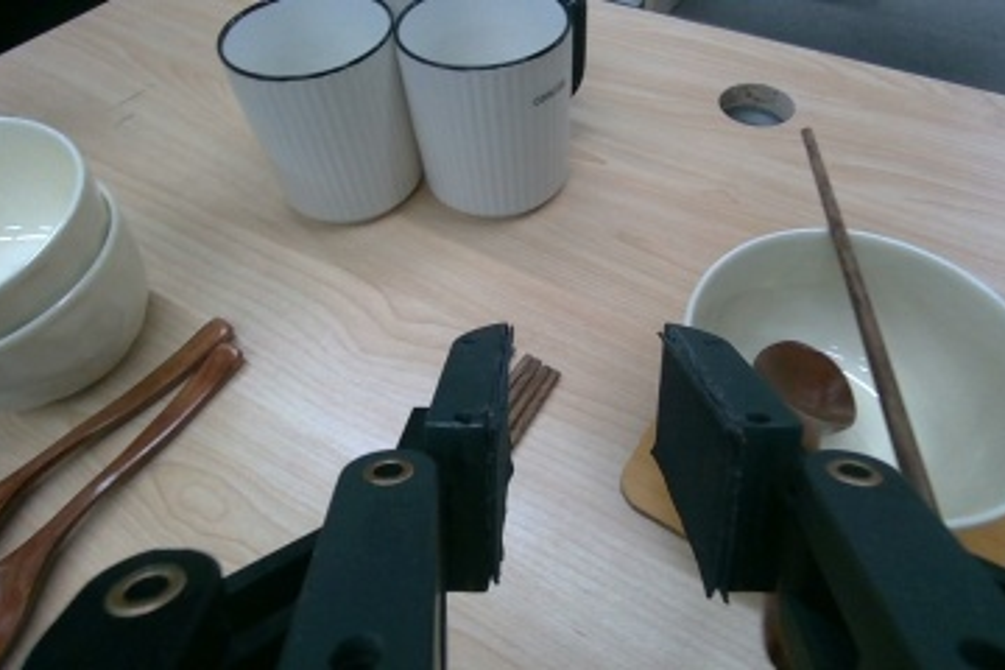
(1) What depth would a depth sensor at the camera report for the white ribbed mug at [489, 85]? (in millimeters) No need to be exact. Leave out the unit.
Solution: 276
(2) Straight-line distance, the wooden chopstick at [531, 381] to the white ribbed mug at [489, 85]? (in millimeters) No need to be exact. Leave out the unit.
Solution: 137
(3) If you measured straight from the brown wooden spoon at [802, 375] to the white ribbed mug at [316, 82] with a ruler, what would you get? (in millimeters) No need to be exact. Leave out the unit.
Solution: 248
